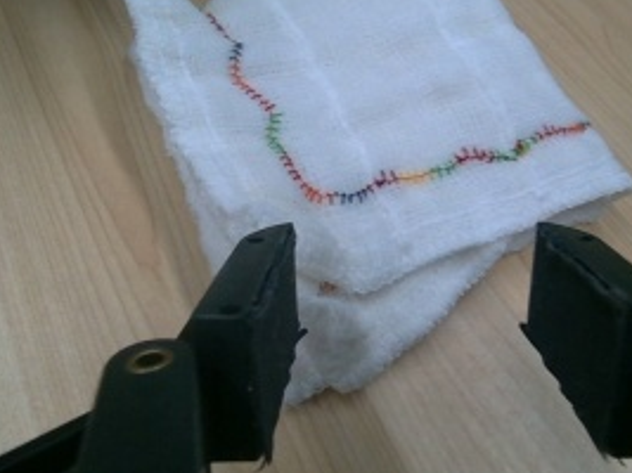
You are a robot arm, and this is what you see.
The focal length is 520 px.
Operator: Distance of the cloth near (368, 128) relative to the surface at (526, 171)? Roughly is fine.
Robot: about 2 in
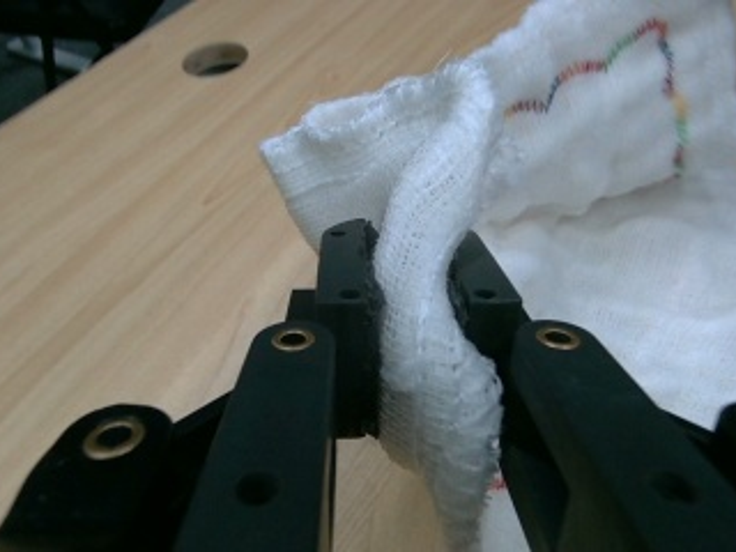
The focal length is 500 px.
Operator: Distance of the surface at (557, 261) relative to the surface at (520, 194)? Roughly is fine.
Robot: about 2 in
